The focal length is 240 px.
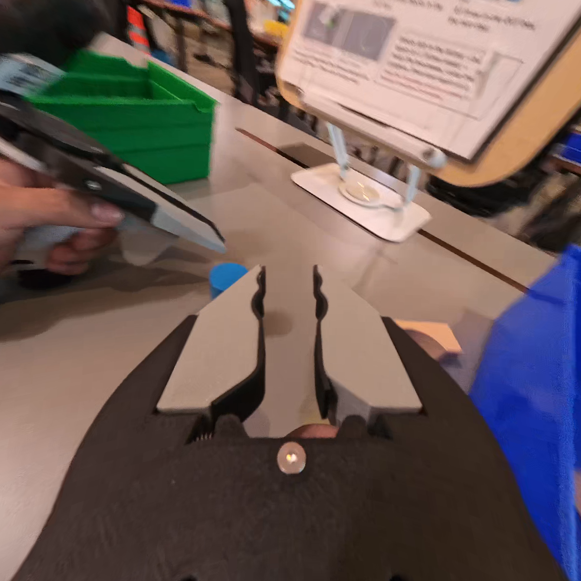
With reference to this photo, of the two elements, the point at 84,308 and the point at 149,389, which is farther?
the point at 84,308

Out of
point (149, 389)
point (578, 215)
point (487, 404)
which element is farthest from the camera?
point (578, 215)

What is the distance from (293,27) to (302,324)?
0.392m

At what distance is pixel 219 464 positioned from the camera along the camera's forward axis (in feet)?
0.159

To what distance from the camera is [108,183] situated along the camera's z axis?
15.2cm

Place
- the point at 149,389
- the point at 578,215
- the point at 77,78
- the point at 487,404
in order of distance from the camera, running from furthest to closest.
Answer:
the point at 578,215 → the point at 77,78 → the point at 487,404 → the point at 149,389

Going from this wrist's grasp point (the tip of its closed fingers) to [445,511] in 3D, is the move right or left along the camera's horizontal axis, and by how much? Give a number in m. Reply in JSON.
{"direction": "right", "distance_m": 0.028}

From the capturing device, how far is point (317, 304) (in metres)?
0.108

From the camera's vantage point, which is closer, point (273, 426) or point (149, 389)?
point (149, 389)

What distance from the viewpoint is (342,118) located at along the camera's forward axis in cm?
29.6

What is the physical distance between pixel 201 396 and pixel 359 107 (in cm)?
35.5

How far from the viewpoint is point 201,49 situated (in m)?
4.903

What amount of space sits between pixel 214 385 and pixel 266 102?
11.060 feet

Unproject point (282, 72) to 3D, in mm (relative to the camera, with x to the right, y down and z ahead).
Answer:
(-12, -308, 345)

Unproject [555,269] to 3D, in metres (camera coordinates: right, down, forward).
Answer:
(0.244, -0.019, 0.225)

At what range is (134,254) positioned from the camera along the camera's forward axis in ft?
0.642

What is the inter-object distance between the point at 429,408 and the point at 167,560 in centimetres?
6.2

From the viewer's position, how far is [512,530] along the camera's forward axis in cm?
4.4

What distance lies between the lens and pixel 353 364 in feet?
0.245

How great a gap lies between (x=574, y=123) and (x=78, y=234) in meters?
1.857

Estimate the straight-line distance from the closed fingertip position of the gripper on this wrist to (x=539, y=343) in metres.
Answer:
0.176

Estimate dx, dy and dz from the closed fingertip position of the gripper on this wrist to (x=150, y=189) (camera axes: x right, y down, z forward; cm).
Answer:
(-10.8, -6.3, 3.6)

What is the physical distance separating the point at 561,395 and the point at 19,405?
301 millimetres

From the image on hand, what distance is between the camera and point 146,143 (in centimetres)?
29.2

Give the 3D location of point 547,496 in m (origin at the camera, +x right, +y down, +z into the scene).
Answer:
(0.096, 0.077, 0.091)

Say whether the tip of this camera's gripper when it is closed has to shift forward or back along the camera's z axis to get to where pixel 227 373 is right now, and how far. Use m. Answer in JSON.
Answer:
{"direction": "back", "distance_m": 0.081}

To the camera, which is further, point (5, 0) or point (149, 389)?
point (5, 0)
